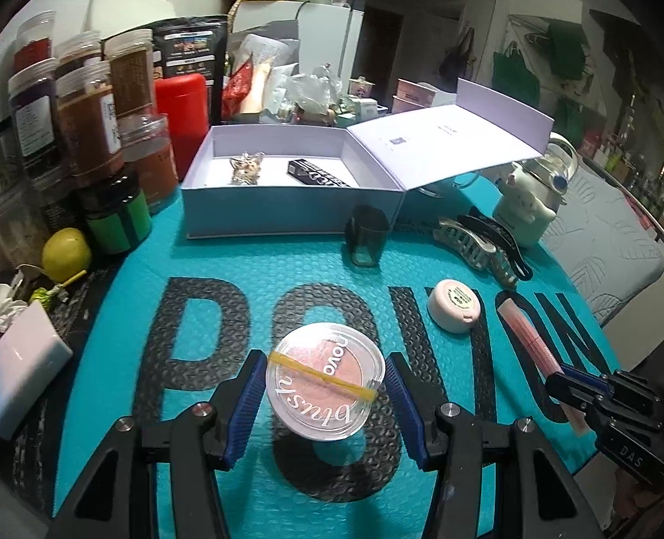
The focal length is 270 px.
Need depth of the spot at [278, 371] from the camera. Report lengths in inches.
4.2
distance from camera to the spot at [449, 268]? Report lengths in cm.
28.9
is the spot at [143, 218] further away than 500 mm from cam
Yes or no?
No.
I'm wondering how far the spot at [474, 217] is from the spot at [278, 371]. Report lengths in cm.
27.9
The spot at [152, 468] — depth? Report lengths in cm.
5.5
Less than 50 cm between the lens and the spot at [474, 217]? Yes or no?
Yes.
